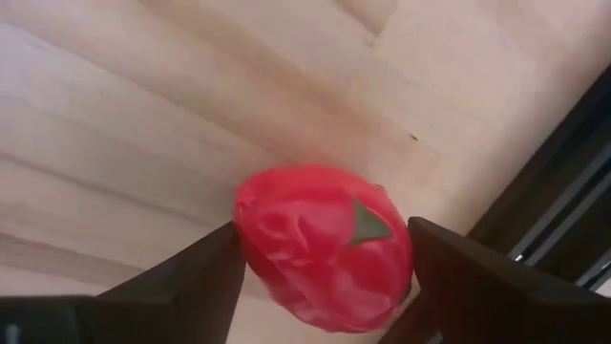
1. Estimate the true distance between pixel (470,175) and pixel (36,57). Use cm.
16.6 cm
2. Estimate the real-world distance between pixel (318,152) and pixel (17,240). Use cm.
11.1 cm
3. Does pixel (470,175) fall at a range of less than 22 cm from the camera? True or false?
True
